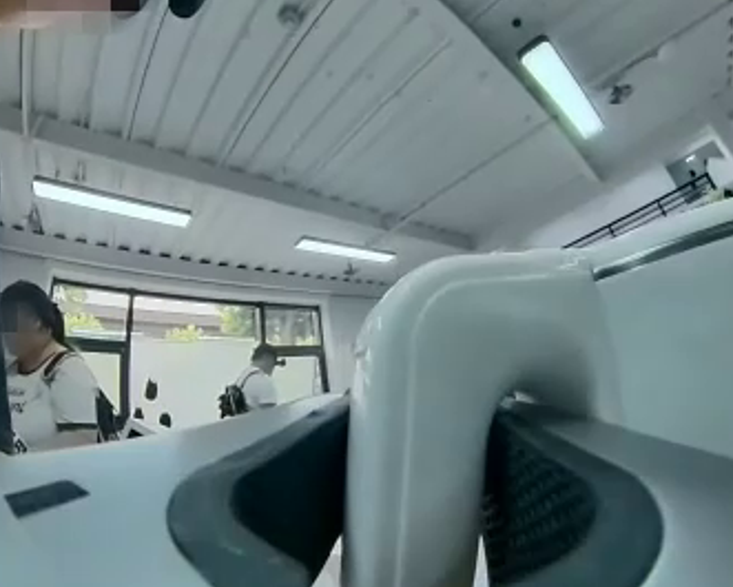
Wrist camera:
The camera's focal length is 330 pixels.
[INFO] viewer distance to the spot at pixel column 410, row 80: 191.7 centimeters
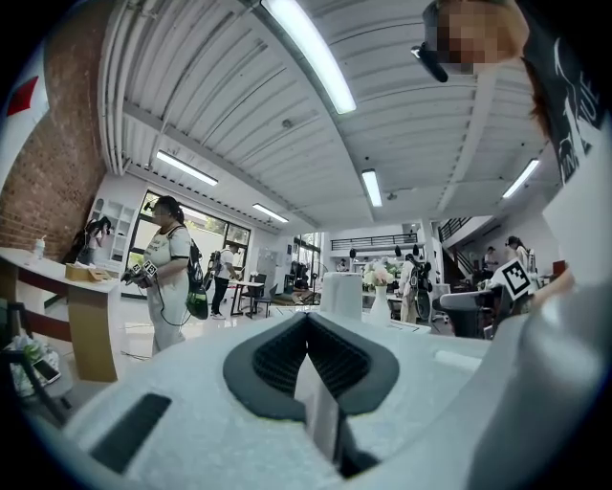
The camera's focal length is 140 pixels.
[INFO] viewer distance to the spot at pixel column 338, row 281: 47.4 centimeters
